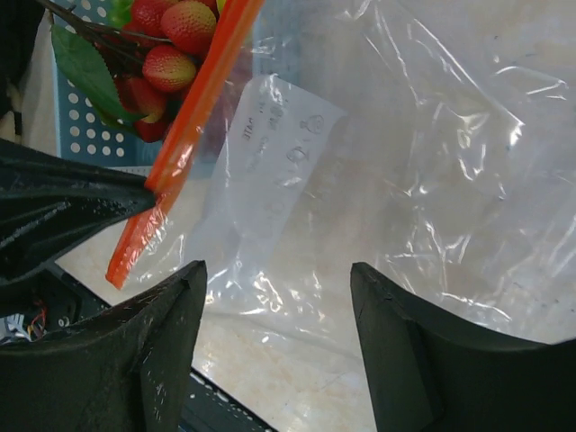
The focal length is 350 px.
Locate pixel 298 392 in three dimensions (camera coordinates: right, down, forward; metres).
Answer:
(0.010, 0.159, 0.320)

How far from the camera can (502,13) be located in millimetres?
233

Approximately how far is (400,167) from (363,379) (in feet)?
0.579

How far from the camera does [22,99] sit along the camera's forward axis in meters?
0.467

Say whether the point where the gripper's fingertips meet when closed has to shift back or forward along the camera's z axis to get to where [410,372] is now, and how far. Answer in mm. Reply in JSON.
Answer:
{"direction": "back", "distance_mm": 68}

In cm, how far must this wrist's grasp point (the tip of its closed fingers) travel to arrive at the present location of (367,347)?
4.8

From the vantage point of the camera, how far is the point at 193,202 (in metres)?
0.356

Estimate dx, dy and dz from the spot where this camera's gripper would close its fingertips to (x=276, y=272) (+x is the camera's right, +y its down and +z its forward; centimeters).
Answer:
(-0.6, 2.8, 17.2)

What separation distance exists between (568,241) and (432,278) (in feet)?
0.289

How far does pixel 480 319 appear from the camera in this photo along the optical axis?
253 millimetres

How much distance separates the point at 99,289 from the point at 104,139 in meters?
0.191

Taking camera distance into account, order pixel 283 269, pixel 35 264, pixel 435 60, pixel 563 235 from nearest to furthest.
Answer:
pixel 35 264, pixel 563 235, pixel 435 60, pixel 283 269

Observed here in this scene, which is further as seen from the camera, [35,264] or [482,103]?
[482,103]

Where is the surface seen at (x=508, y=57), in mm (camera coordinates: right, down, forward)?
(147, -108, 233)

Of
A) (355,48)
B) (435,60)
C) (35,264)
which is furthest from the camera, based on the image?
(355,48)

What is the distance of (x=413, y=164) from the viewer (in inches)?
10.40

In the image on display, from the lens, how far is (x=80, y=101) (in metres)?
0.322

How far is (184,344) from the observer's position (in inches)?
4.53

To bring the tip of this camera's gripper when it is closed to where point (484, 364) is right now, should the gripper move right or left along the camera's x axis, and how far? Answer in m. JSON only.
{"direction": "right", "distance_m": 0.033}

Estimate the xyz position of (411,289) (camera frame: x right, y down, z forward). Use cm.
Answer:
(9.6, 5.4, 27.2)

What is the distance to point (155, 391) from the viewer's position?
0.291 feet

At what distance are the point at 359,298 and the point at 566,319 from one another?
0.618 feet

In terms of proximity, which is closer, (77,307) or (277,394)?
(277,394)

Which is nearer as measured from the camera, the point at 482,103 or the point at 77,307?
the point at 482,103

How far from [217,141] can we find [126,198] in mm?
178

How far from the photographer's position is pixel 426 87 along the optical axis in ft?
0.842

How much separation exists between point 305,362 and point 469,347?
279 mm
